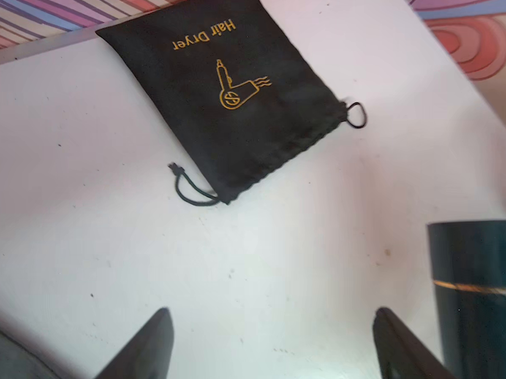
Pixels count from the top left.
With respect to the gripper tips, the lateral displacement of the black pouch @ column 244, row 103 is 0.034 m left.
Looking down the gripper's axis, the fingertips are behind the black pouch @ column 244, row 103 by 0.276 m.
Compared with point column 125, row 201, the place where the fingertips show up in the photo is lower.
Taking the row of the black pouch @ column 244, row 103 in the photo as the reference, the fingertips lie below it.
